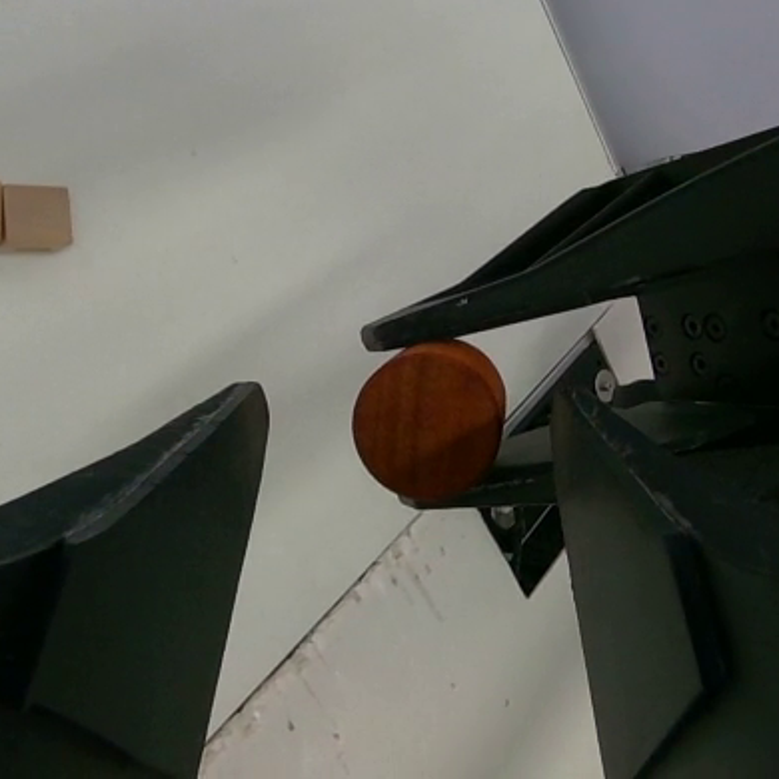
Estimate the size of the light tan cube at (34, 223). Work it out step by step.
Actual size ≈ 3.1 cm
Edge pixels: (34, 186), (34, 250)
Size in the image = 250 - 186 = 64 px
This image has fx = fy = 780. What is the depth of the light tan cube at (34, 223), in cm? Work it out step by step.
Distance from the camera = focal length * actual size / size in the image = 780 * 3.1 / 64 = 37.8 cm
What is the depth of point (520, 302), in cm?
15.9
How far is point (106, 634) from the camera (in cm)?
8.0
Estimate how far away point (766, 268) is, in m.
0.170
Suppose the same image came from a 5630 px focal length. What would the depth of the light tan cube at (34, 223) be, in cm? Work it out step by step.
Distance from the camera = focal length * actual size / size in the image = 5630 * 3.1 / 64 = 272.7 cm
